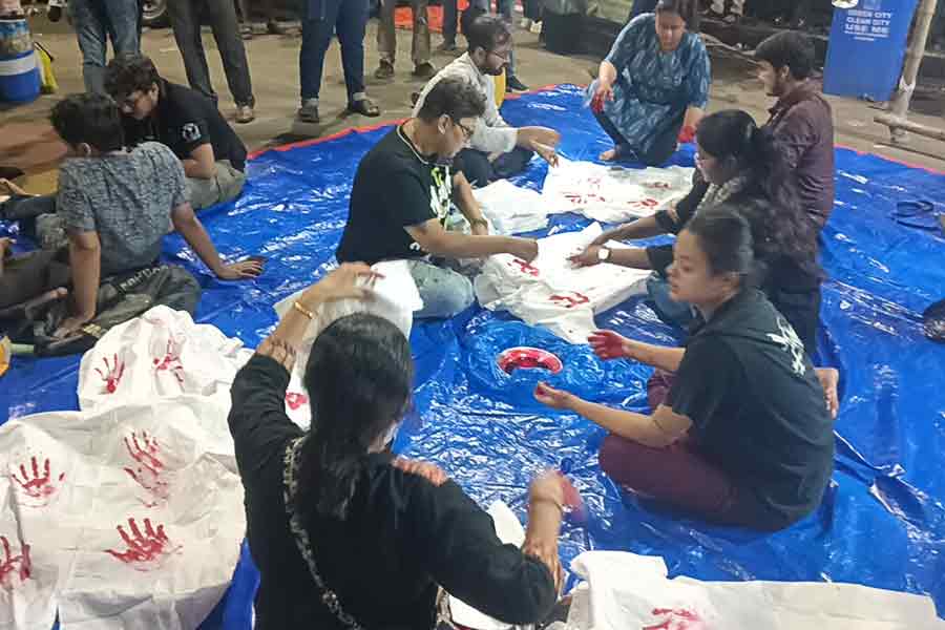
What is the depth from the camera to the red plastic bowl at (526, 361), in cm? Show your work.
Edge pixels: (497, 360), (561, 360)
True size parallel to the image plane ≈ 19.8 cm
Size in pixels = 561 − 497 = 64 px
Focal length ≈ 830 px
Distance = focal length × true size / size in pixels = 830 × 19.8 / 64 = 256.8 cm
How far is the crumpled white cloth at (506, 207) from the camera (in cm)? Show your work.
Edge pixels: (480, 207), (547, 207)
True size parallel to the image plane ≈ 28.3 cm
Size in pixels = 547 − 480 = 67 px
Distance = focal length × true size / size in pixels = 830 × 28.3 / 67 = 350.6 cm
